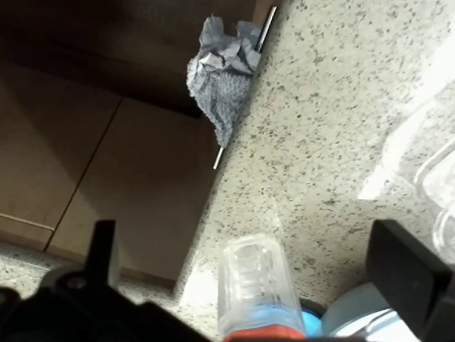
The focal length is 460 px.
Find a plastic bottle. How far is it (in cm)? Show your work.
Position in the image: (260, 305)
Edges: (219, 290), (293, 286)
Size in the image = sqrt((293 - 219)^2 + (290 - 286)^2) = 74 px
Real size: about 7.4 cm
Distance = focal length * real size / size in the image = 460 * 7.4 / 74 = 46.0 cm
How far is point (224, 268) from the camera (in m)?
0.51
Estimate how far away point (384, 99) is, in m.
0.45
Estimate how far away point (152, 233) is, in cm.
75.5
